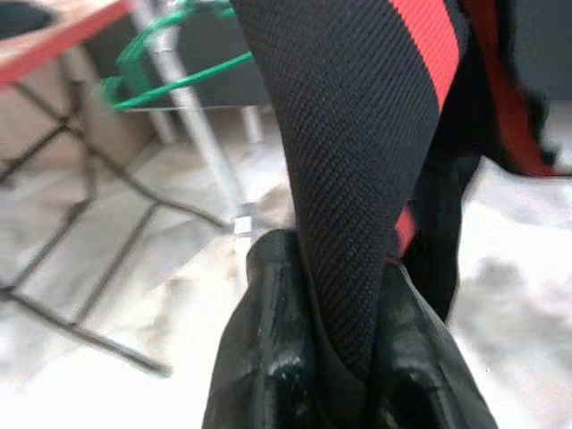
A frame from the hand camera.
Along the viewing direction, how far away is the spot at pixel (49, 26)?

17.4 in

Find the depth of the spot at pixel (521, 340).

32.0 in

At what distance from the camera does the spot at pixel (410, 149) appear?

2.4 in

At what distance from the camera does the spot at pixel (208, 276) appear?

41.3 in

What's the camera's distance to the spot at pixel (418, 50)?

2.4 in

